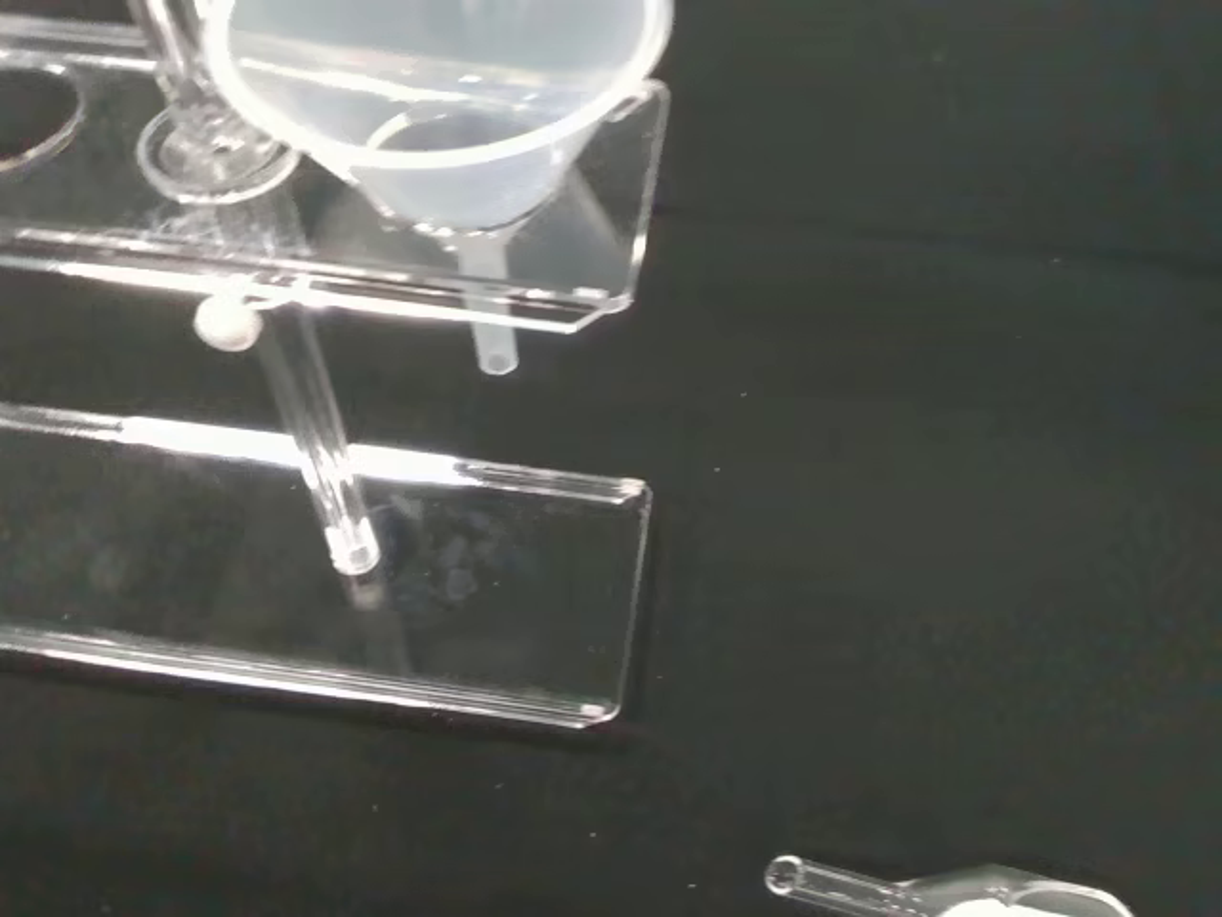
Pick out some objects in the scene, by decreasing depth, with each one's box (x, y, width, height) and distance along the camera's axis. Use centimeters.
clear acrylic rack: [0, 0, 668, 728], 41.4 cm
translucent plastic funnel: [206, 0, 466, 231], 25.8 cm

